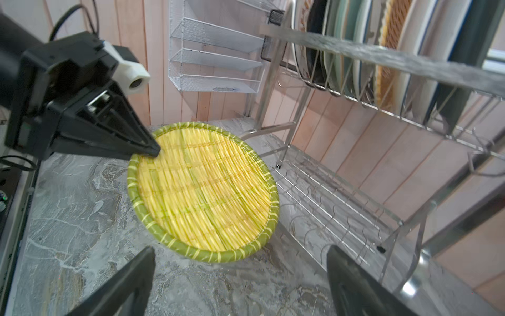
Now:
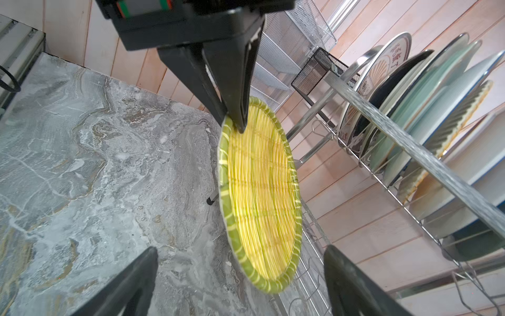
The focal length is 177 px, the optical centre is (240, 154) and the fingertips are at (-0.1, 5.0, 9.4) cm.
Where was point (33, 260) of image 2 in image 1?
[85, 286]
